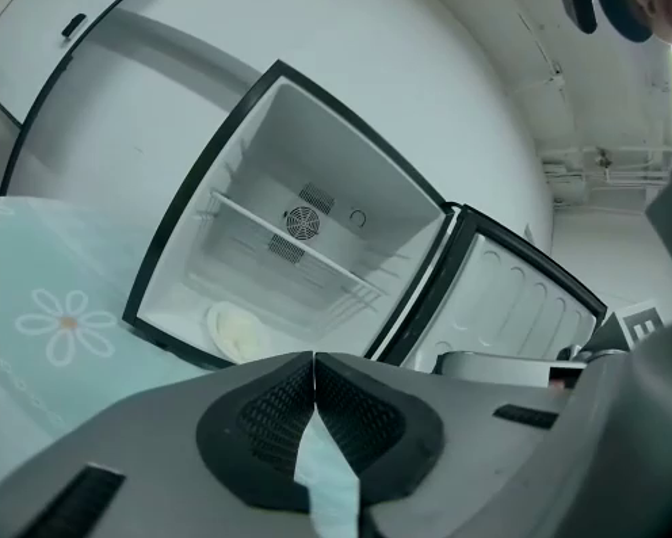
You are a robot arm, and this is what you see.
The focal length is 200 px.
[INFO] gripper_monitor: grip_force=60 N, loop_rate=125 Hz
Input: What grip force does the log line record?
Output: The log line records a grip force of 60 N.
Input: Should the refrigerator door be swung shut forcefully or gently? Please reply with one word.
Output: Gently.
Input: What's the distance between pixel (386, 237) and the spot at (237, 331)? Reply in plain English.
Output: The actual distance between pixel (386, 237) and the spot at (237, 331) is close to 37.5 centimetres.
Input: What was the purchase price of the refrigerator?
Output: The photo cannot show that.
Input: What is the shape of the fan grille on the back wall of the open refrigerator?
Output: Round, like a disc.
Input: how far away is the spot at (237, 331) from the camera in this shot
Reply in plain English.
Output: The estimated depth of the spot at (237, 331) from the camera is 32.6 centimetres.
